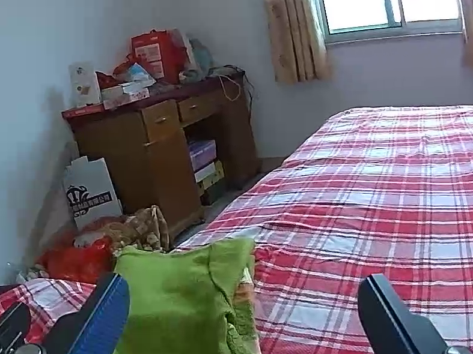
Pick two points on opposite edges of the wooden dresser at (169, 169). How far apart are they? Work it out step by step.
Physical size ≈ 74.7 cm
Edge pixels: (152, 94), (183, 229)
Size in pixels = √((183 - 152)² + (229 - 94)²) = 139 px
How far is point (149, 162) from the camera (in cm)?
179.1
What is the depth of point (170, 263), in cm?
51.2
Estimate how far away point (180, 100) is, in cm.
197.2
